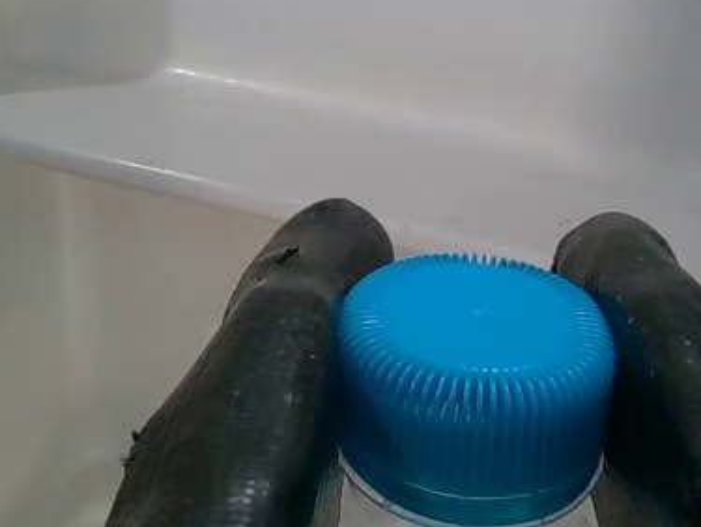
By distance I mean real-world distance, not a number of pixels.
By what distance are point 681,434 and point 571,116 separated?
18.6 centimetres

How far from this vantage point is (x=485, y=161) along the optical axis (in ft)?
0.764

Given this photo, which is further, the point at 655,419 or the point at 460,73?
the point at 460,73

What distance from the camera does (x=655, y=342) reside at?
0.068 m

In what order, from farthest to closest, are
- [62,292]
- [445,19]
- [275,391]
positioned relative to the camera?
1. [62,292]
2. [445,19]
3. [275,391]

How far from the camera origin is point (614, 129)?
9.04 inches

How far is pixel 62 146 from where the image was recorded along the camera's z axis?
0.223 m

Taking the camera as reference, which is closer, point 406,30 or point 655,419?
point 655,419

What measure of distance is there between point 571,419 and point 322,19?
20.0 cm

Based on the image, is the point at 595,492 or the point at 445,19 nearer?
the point at 595,492

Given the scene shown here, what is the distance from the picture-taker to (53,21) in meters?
0.262

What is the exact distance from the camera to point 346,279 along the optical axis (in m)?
0.083

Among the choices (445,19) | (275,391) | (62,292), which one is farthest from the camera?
(62,292)

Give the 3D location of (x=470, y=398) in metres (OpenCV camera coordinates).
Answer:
(0.011, 0.012, 0.067)

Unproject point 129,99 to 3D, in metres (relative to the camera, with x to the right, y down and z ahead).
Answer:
(-0.073, -0.054, 0.253)

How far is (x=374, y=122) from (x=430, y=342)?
0.605 ft

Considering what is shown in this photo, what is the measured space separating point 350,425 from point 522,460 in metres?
0.016

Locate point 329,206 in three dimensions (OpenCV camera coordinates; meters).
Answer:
(-0.003, -0.007, 0.097)

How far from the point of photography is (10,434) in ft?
1.172

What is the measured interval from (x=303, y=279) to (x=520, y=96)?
17.4 centimetres

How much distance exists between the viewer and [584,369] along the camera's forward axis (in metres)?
0.069

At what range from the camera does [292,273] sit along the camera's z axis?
0.261ft

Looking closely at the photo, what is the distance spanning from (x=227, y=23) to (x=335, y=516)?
0.708 ft
